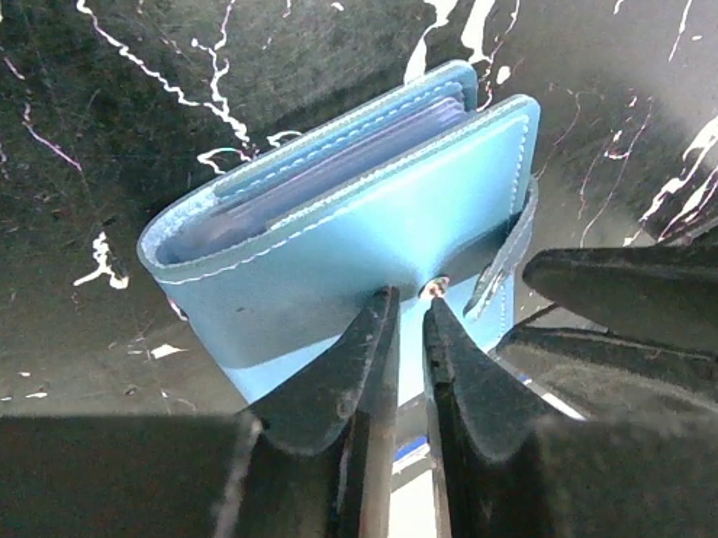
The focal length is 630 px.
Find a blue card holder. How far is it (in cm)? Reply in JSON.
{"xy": [390, 199], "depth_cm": 11.6}
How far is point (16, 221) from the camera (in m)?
0.095
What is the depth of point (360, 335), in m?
0.111
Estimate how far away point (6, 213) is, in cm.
9.4
